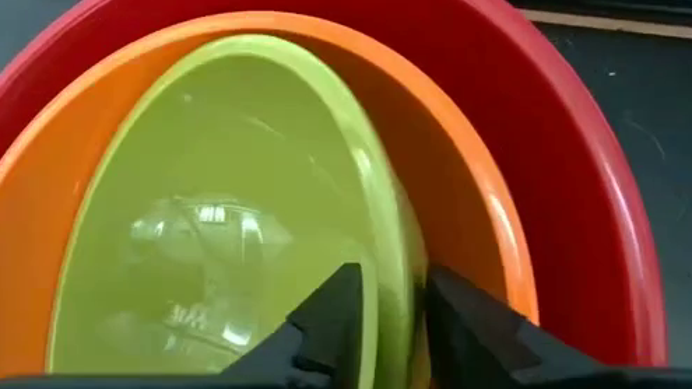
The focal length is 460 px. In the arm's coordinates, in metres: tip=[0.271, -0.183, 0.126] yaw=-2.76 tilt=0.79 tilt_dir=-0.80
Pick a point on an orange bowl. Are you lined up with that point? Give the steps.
Orange bowl: pixel (7, 274)
Going straight down, the gripper lands at: (456, 330)
Offset right in the picture ≈ -0.161 m
Offset up in the picture ≈ 0.016 m
Picture right, in the arm's axes = (cos(yaw), sin(yaw)) = (cos(-2.76), sin(-2.76)) = (-0.928, -0.372)
Picture up, in the arm's axes = (-sin(yaw), cos(yaw)) = (0.372, -0.928)
Move = offset right × picture right + offset up × picture up = -0.161 × (-0.928, -0.372) + 0.016 × (0.372, -0.928) = (0.155, 0.045) m
New position = tip + move = (0.271, -0.183) + (0.155, 0.045) = (0.426, -0.138) m
Length of the move = √(0.155² + 0.045²) = 0.161 m
Lined up (within 0.02 m)? 0.161 ≥ 0.02, so no
